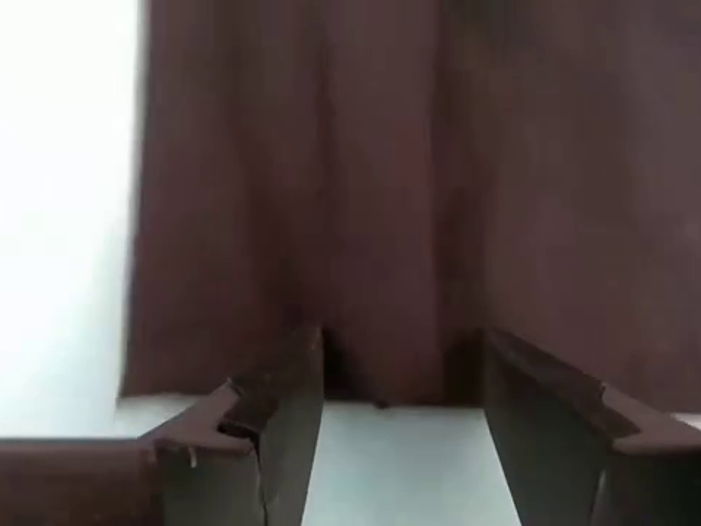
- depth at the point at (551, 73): 13.2 centimetres.
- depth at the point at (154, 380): 11.7 centimetres.
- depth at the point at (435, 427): 11.6 centimetres.
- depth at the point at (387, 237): 12.3 centimetres.
